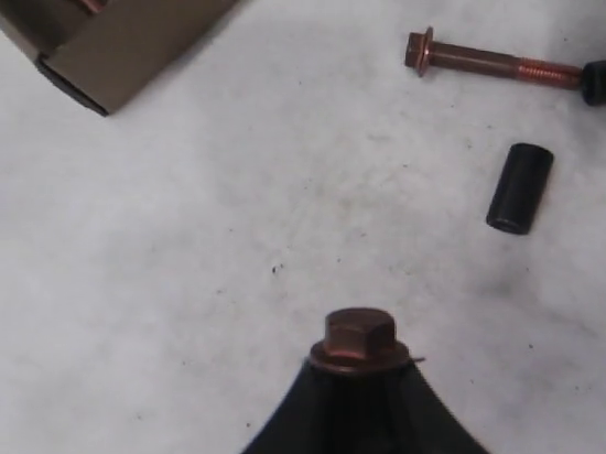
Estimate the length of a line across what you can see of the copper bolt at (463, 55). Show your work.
True size ~ 6.8 cm
Endpoints: (407, 50), (568, 65)
Size in pixels = sqrt((568 - 407)**2 + (65 - 50)**2) = 162 px
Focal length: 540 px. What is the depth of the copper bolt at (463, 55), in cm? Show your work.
Distance from the camera = focal length * true size / size in pixels = 540 * 6.8 / 162 = 22.7 cm
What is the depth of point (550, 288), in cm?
22.2
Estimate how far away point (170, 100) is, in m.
0.245
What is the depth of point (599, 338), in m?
0.218
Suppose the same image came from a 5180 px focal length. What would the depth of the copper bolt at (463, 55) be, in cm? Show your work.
Distance from the camera = focal length * true size / size in pixels = 5180 * 6.8 / 162 = 217.4 cm
